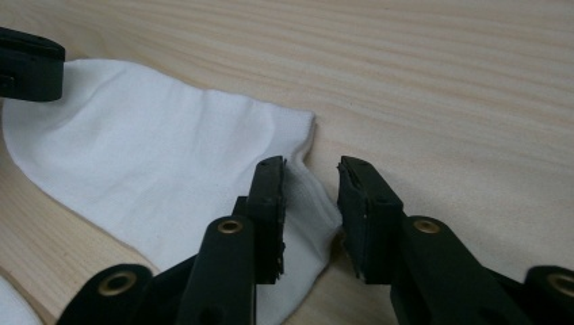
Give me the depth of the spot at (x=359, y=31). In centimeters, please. 14.9 centimeters
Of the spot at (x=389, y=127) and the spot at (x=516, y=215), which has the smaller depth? the spot at (x=516, y=215)
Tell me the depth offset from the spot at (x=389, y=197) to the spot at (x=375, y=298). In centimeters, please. 2.8 centimeters
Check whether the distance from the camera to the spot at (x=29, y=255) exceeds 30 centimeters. no
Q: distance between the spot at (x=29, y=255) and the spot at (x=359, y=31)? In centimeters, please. 19.4 centimeters
